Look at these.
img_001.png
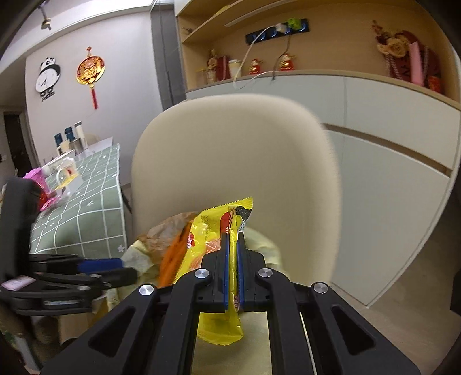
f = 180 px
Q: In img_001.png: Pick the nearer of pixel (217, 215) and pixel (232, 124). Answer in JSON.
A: {"estimate": "pixel (217, 215)"}
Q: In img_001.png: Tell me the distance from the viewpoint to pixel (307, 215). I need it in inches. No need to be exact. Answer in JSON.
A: {"estimate_in": 7}
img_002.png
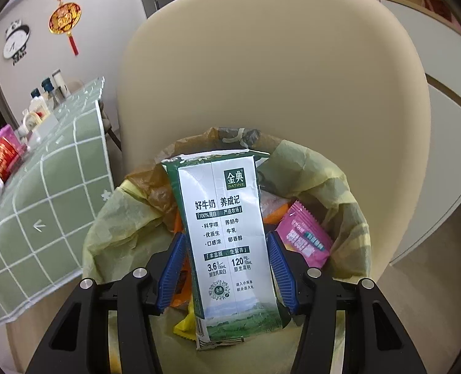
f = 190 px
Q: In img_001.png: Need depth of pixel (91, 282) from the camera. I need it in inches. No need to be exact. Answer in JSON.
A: {"estimate_in": 4}
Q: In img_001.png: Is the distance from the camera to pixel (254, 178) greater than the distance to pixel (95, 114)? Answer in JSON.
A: {"estimate": false}
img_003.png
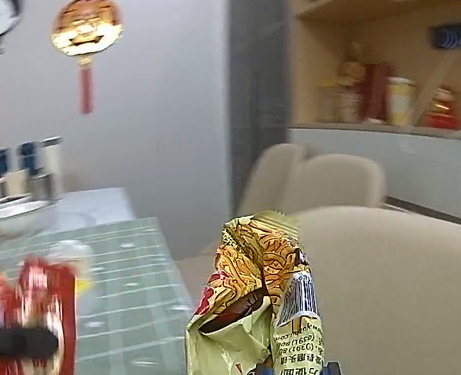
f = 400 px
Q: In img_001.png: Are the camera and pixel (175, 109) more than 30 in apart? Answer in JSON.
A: {"estimate": false}
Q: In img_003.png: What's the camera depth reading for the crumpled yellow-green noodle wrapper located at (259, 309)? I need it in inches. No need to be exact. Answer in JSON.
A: {"estimate_in": 5}
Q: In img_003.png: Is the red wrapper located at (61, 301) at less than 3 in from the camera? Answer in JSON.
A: {"estimate": false}
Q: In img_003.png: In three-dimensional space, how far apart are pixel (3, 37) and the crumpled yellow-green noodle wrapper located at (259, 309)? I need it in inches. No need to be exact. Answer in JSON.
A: {"estimate_in": 96}
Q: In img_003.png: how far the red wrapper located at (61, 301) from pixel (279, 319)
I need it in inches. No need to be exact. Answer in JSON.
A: {"estimate_in": 5}
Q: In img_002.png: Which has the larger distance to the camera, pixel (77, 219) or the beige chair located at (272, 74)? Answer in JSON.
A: {"estimate": "pixel (77, 219)"}
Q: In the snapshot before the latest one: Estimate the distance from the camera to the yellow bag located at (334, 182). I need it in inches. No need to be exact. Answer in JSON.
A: {"estimate_in": 5}
